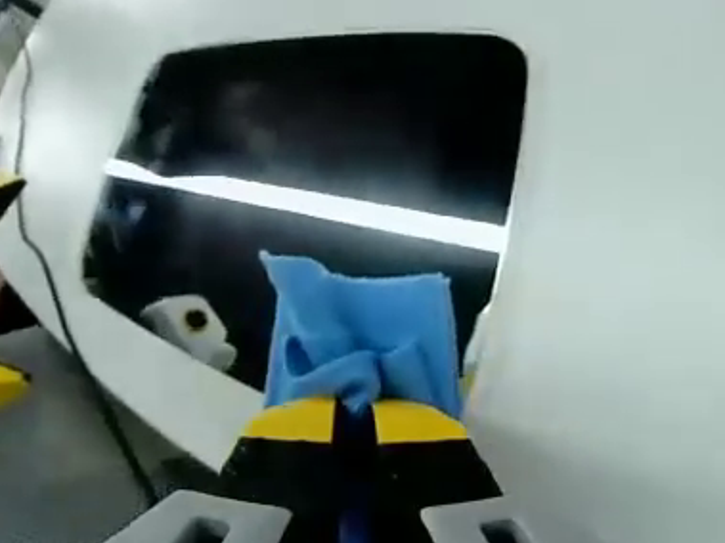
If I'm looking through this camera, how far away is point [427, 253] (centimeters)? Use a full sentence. From the viewpoint of this photo, point [427, 253] is 13.9 centimeters away.
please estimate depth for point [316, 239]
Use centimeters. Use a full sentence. Point [316, 239] sits 15.5 centimeters from the camera.
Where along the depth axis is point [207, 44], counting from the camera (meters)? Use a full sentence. The depth of point [207, 44] is 0.208 meters.
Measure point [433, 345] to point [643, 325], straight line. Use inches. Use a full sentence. Point [433, 345] and point [643, 325] sit about 3.0 inches from each other.
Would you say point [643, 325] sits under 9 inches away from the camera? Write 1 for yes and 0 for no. 1
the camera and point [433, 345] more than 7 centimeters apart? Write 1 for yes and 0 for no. 1
